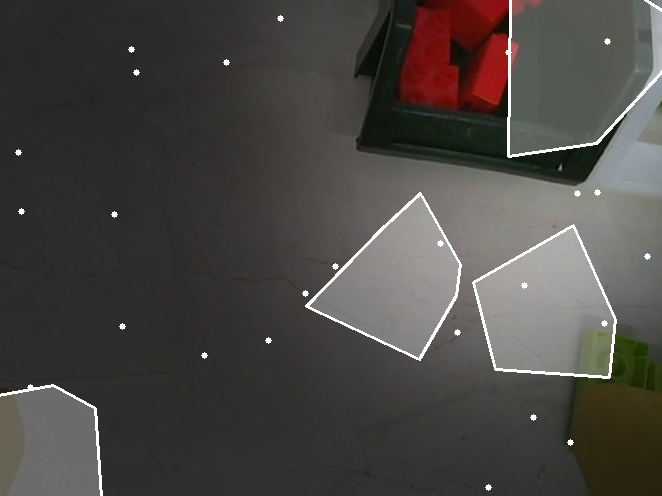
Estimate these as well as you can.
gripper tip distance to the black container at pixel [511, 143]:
21.7 cm.
